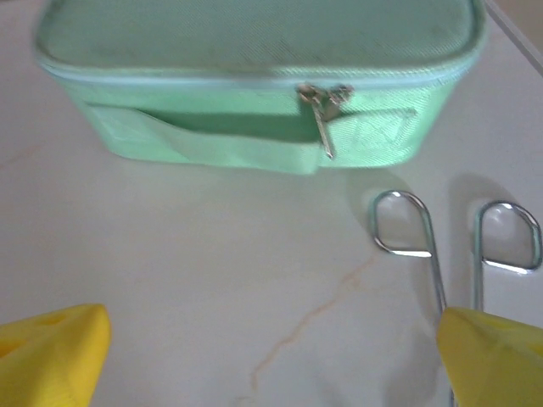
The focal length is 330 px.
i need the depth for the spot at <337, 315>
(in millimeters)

Estimated at 194 millimeters.

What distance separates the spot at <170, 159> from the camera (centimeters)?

Maybe 24.3 centimeters.

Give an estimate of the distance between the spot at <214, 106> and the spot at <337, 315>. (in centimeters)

Straight line: 13.8 centimeters.

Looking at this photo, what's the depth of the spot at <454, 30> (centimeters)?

Approximately 16.7 centimeters.

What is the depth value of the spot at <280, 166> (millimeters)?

It's about 203 millimeters away.

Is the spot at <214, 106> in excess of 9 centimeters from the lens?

Yes.

